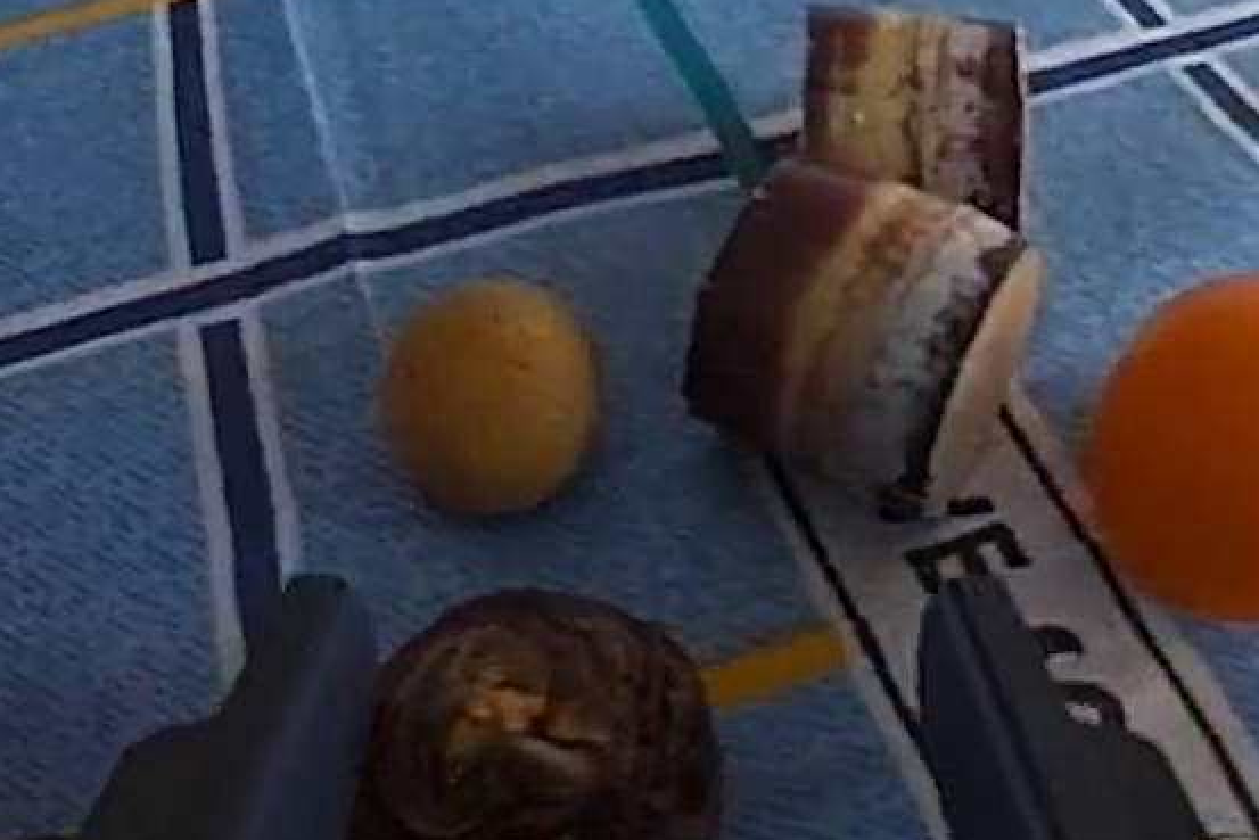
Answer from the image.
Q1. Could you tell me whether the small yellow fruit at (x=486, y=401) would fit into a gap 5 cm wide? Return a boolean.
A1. True

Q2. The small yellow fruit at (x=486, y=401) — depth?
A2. The small yellow fruit at (x=486, y=401) appears at a camera distance of 150 mm.

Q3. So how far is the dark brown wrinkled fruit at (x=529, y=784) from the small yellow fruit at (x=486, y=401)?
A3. The Euclidean distance from the dark brown wrinkled fruit at (x=529, y=784) to the small yellow fruit at (x=486, y=401) measures 51 mm.

